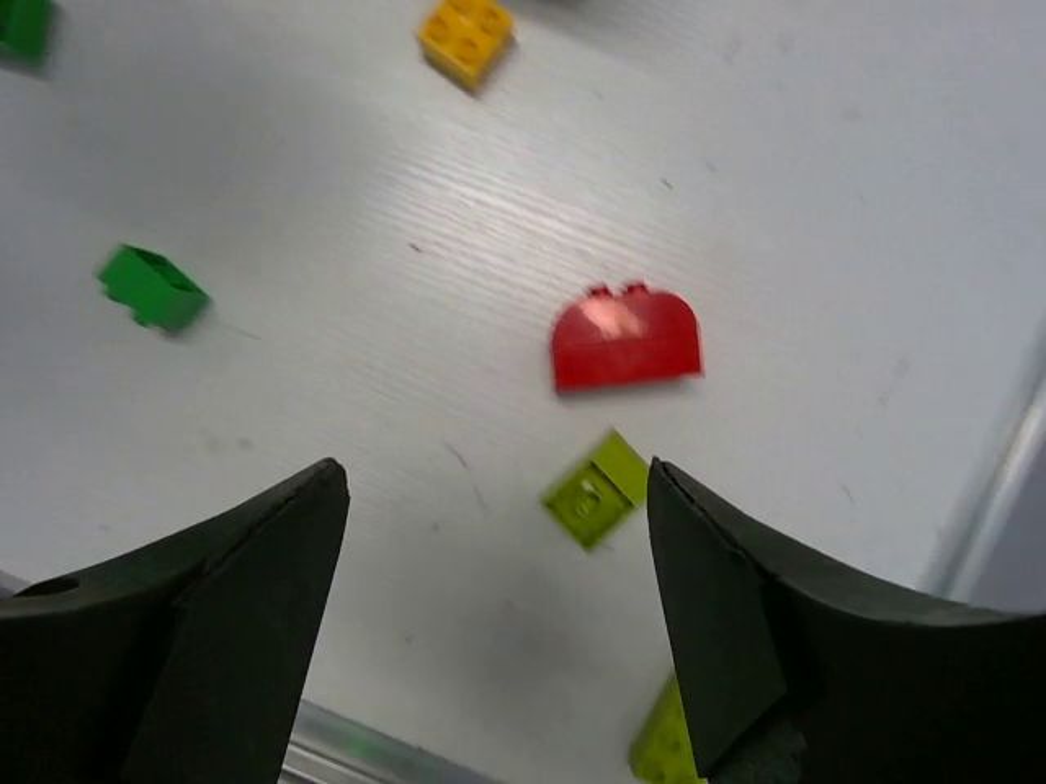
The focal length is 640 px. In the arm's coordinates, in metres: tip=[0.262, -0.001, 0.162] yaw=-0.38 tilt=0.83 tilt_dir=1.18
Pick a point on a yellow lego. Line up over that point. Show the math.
Yellow lego: pixel (466, 33)
Going straight down, the gripper lands at: (504, 418)
Offset right in the image: about -0.017 m
Offset up in the image: about 0.170 m
Image right, in the arm's axes = (cos(yaw), sin(yaw)) = (cos(-0.38), sin(-0.38)) = (0.929, -0.371)
Image up, in the arm's axes = (-sin(yaw), cos(yaw)) = (0.371, 0.929)
Move = offset right * image right + offset up * image up = -0.017 * (0.929, -0.371) + 0.170 * (0.371, 0.929) = (0.047, 0.164) m
New position = tip + move = (0.262, -0.001) + (0.047, 0.164) = (0.309, 0.163) m
Length of the move = sqrt(0.047^2 + 0.164^2) = 0.171 m
Lined up to begin with (within 0.02 m)? 0.171 >= 0.02, so no
